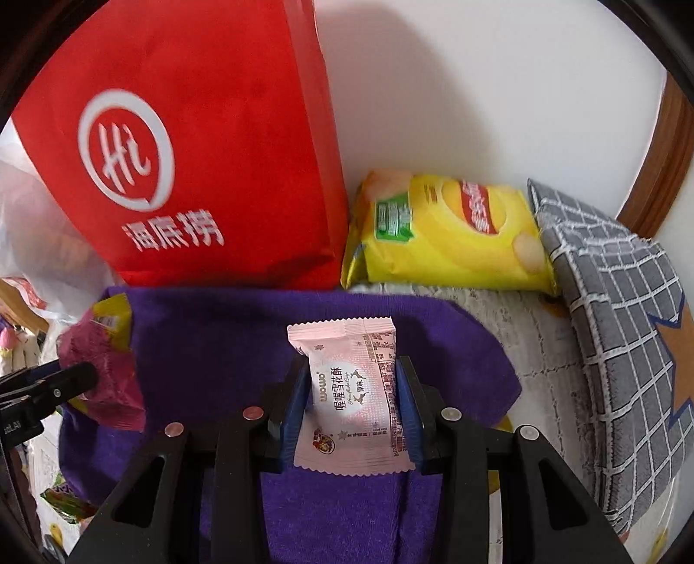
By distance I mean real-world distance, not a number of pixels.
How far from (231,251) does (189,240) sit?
32 millimetres

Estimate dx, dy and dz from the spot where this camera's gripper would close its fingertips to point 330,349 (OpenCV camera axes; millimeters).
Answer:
(-10, -13, -15)

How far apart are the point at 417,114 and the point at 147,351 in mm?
327

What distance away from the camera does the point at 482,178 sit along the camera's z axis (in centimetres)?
24.4

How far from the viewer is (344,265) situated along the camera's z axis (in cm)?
18.6

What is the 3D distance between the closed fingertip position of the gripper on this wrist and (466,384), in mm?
66

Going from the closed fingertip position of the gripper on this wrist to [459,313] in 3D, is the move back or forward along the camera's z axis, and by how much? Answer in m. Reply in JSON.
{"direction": "forward", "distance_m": 0.028}

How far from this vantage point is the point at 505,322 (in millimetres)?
184

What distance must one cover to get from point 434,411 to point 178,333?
0.697 ft

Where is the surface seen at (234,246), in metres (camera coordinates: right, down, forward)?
(-0.072, -0.030, 0.151)

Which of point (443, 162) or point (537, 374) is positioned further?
point (443, 162)

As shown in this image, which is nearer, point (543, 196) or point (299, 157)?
point (299, 157)

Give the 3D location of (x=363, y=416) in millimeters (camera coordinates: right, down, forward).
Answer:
(4, 48, 98)

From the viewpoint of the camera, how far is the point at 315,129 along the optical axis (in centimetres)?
10.0

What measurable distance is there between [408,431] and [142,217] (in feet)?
0.626

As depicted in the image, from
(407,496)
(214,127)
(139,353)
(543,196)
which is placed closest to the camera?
(214,127)

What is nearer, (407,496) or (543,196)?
(407,496)

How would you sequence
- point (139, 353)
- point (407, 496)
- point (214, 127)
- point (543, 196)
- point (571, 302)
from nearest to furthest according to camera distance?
point (214, 127) < point (407, 496) < point (571, 302) < point (139, 353) < point (543, 196)

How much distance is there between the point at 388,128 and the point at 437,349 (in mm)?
195

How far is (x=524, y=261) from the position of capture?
18.0cm

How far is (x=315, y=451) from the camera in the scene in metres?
0.094

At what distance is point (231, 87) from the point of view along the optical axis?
72 millimetres

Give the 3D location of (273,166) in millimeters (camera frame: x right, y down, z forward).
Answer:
(-36, -58, 107)

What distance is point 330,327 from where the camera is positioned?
4.90 inches

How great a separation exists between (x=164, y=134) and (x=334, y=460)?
0.164 meters

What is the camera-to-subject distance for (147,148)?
0.294 feet

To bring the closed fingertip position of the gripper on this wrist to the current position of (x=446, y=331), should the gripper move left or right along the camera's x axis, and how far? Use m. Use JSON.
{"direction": "right", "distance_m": 0.055}
